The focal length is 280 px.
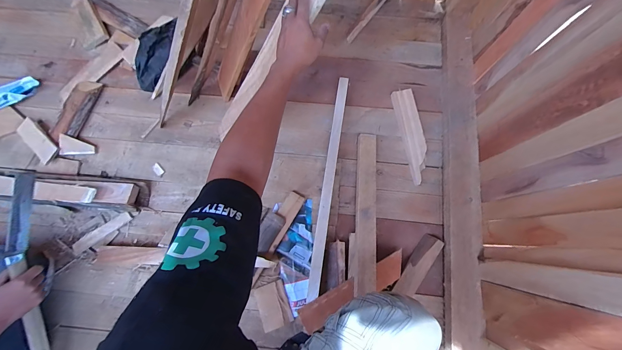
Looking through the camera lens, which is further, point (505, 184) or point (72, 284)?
point (72, 284)

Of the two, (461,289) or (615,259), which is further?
(461,289)

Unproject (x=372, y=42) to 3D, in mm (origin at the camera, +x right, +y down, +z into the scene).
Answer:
(216, -461, 986)

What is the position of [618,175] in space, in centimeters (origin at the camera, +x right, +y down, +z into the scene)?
(48.3, 0.1, 44.4)

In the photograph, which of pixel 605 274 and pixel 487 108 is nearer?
pixel 605 274

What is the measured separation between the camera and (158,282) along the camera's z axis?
240mm

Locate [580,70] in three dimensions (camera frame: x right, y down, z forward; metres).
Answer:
(0.496, -0.193, 0.521)

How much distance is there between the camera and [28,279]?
2.116 feet

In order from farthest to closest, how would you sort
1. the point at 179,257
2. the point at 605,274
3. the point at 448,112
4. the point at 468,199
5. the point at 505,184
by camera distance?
1. the point at 448,112
2. the point at 468,199
3. the point at 505,184
4. the point at 605,274
5. the point at 179,257

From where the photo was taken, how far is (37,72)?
99.7 centimetres

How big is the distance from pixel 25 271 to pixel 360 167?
0.857m

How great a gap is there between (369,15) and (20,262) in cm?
111.7

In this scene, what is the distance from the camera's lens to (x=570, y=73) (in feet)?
1.777

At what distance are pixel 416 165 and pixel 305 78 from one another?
451 millimetres

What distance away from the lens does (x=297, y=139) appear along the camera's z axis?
2.941ft

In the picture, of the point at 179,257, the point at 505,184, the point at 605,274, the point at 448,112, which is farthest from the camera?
the point at 448,112

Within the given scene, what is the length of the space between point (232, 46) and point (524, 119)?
0.757 m

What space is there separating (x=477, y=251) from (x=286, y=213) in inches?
21.01

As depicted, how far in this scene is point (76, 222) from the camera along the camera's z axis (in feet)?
2.825

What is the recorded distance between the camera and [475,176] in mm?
811

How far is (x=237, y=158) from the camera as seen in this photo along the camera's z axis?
1.274 ft

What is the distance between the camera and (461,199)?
0.787 metres

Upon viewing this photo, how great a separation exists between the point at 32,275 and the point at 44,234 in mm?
252
